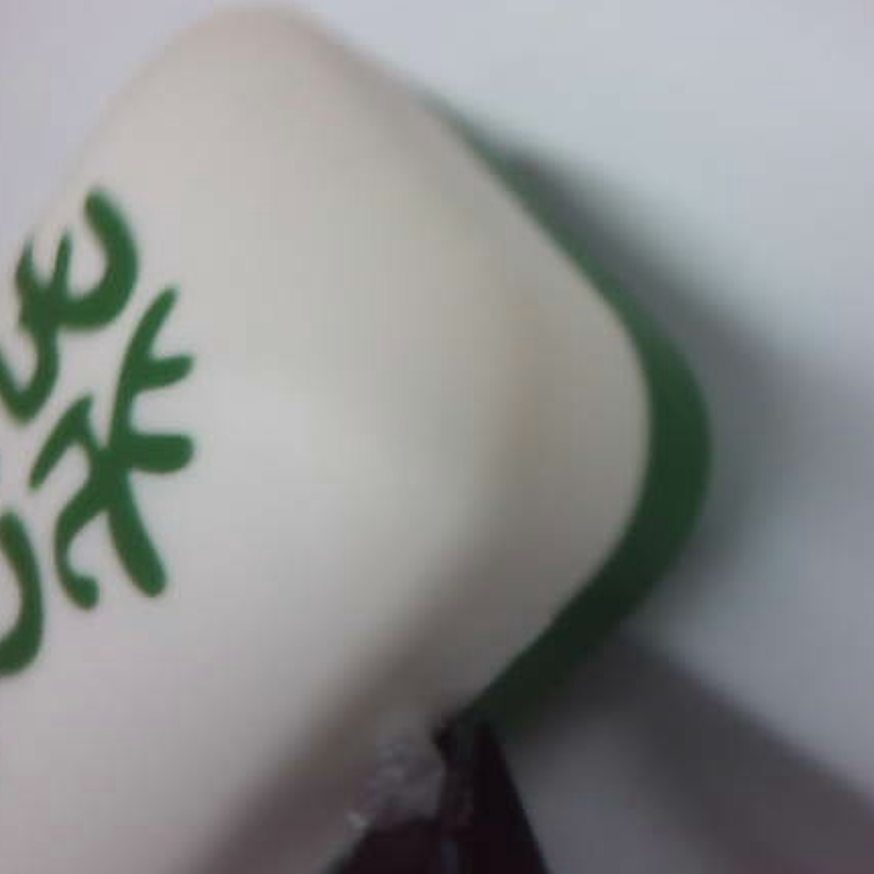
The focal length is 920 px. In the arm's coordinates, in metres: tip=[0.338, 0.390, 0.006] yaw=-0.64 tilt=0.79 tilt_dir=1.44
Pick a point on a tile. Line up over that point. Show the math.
Tile: pixel (273, 466)
Spot straight below the gripper: (650, 662)
Gap right in the image ~ -0.012 m
Gap up in the image ~ 0.027 m
Image right, in the arm's axes = (cos(yaw), sin(yaw)) = (cos(-0.64), sin(-0.64)) = (0.802, -0.597)
Image up, in the arm's axes = (-sin(yaw), cos(yaw)) = (0.597, 0.802)
Move = gap right * image right + gap up * image up = -0.012 * (0.802, -0.597) + 0.027 * (0.597, 0.802) = (0.006, 0.029) m
Goal = tip + move = (0.338, 0.390) + (0.006, 0.029) = (0.344, 0.419) m
Length of the move = sqrt(0.006**2 + 0.029**2) = 0.030 m
Lined up to begin with (within 0.02 m)? 0.030 >= 0.02, so no
